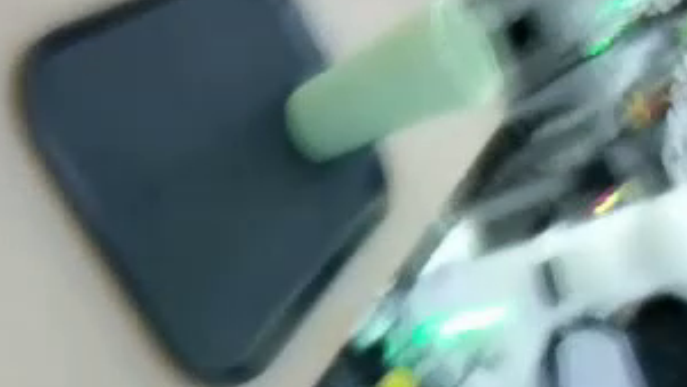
Operator: How long is the cup @ (436, 65) from one end to the other? In inches, please.
Robot: My estimate is 7.0 inches.
Operator: Please work out how wide the cup @ (436, 65) is. In inches, please.
Robot: It's about 2.7 inches across.
Operator: What distance separates the black tray @ (154, 95) from the cup @ (436, 65)? In inches, please.
Robot: Just about 8.0 inches.
Operator: Where along the depth axis is the black tray, counting from the camera? In inches, please.
Robot: About 22.6 inches from the camera.
